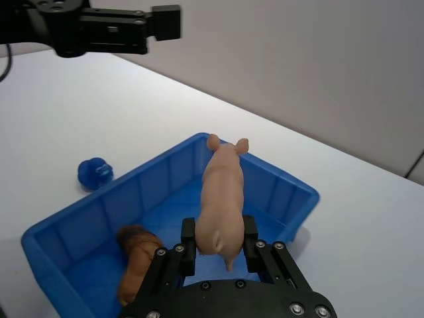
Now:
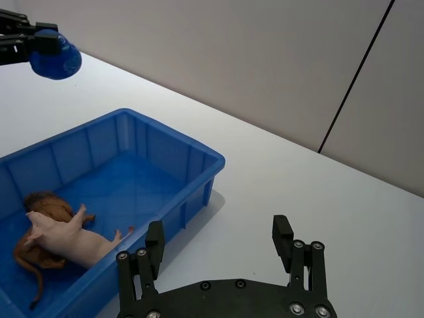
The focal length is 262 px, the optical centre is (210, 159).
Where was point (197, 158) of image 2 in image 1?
[285, 190]
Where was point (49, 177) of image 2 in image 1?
[134, 206]
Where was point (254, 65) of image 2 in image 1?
[332, 81]
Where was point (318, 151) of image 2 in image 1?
[406, 176]
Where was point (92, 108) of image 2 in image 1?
[160, 126]
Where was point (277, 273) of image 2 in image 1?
out of view
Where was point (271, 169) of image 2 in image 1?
[355, 198]
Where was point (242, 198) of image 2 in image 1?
[329, 232]
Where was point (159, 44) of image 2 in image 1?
[224, 59]
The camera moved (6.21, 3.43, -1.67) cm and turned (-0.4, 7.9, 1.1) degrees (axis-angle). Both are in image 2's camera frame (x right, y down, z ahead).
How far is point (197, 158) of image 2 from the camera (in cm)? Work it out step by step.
Same point in image 1: (285, 190)
Lens distortion: small
Corrected for the turn = (285, 190) rotated by (0.4, -7.9, -1.1) degrees = (248, 186)
Disparity in x = 248 - 197 = 51 px
Pixels from centre = 248 - 210 = 38 px
Depth = (focal length · move right - pixels from centre · move ahead) / disparity = (262 · 6.21 - 38 · (-1.67)) / 51 = (1627.02 - (-63.46)) / 51 = 1690.48 / 51 = 33.1 cm
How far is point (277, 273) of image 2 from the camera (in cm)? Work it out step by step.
Same point in image 1: out of view, so can't triangulate
Estimated depth ≈ 28.5 cm
